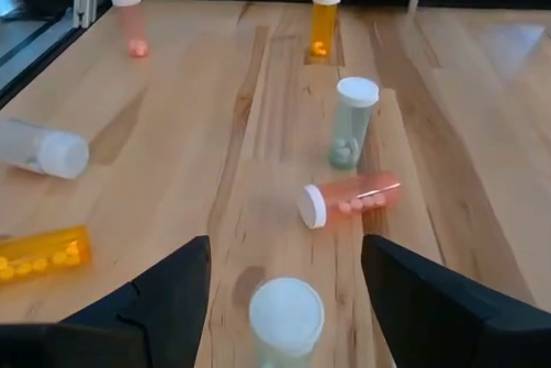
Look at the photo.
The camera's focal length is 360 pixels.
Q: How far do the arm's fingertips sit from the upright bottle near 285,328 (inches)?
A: 1.2 inches.
